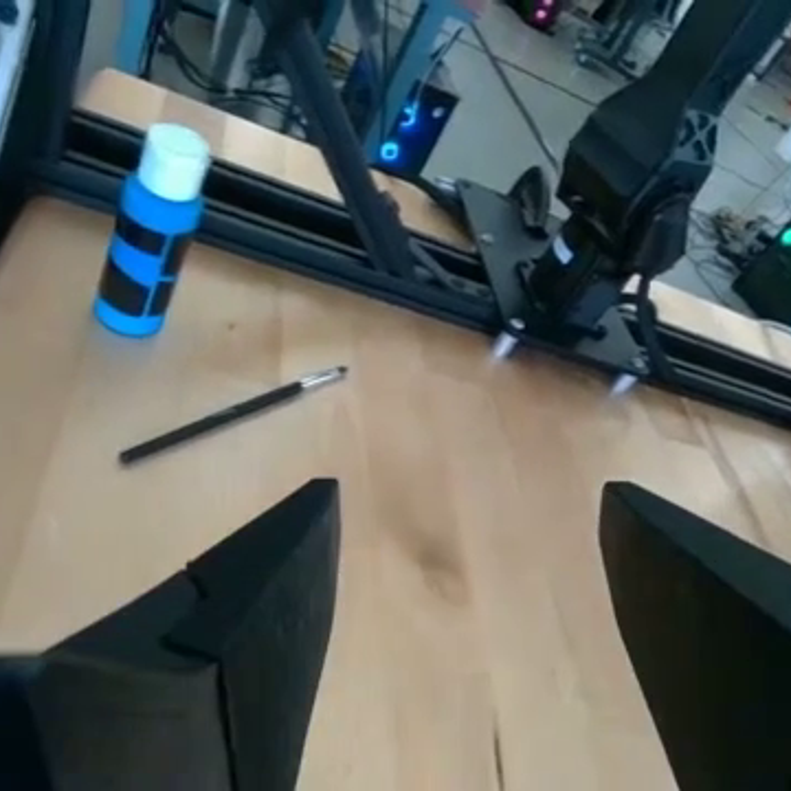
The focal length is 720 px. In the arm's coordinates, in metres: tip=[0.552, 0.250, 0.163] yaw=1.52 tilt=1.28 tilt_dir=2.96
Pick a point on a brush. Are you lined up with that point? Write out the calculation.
Brush: pixel (236, 414)
Where the gripper would land, going straight down: below the picture
Error right in the picture: about -0.030 m
Error up in the picture: about 0.183 m
Picture right, in the arm's axes = (cos(yaw), sin(yaw)) = (cos(1.52), sin(1.52)) = (0.051, 0.999)
Picture up, in the arm's axes = (-sin(yaw), cos(yaw)) = (-0.999, 0.051)
Move = error right * picture right + error up * picture up = -0.030 * (0.051, 0.999) + 0.183 * (-0.999, 0.051) = (-0.184, -0.021) m
New position = tip + move = (0.552, 0.250) + (-0.184, -0.021) = (0.368, 0.229) m
Length of the move = sqrt((-0.184)^2 + (-0.021)^2) = 0.185 m
Lined up (within 0.02 m)? 0.185 >= 0.02, so no
